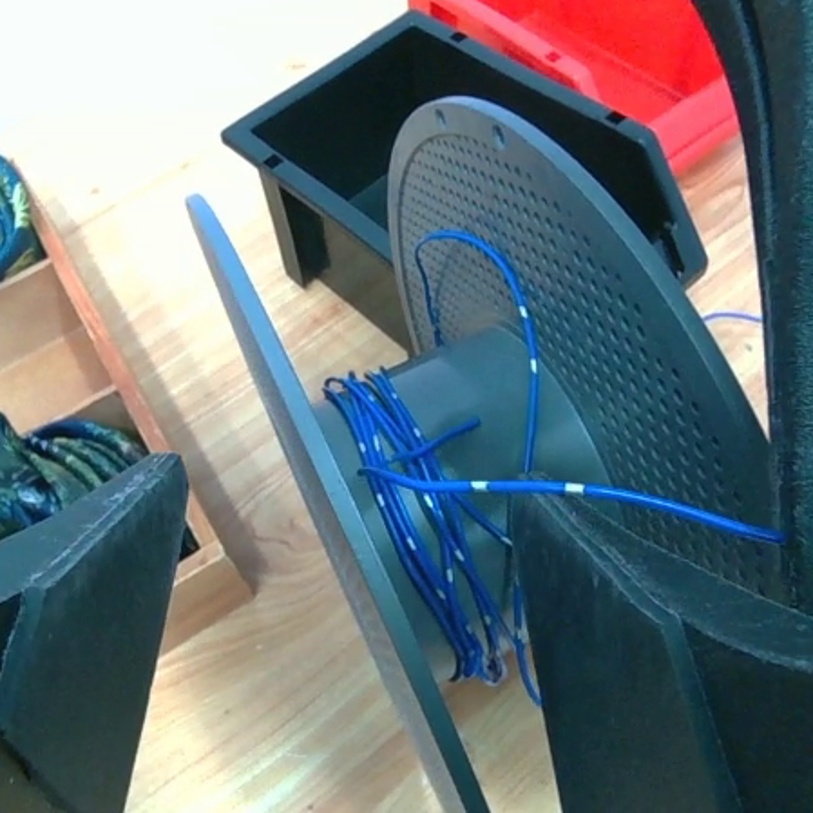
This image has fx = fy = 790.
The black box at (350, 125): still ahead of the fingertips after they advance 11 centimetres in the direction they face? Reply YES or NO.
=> YES.
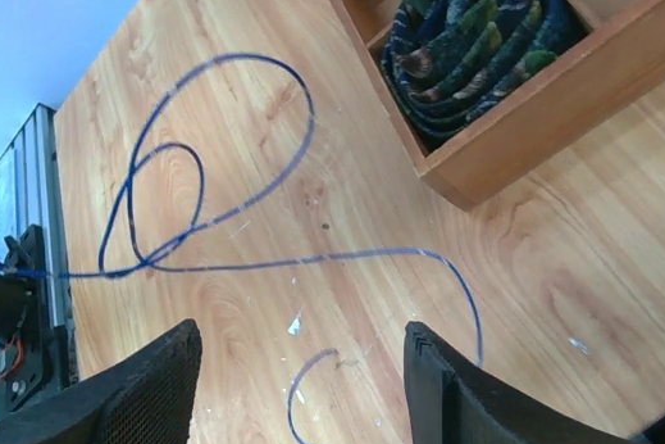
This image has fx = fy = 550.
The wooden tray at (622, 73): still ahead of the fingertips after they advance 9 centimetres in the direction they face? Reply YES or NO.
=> YES.
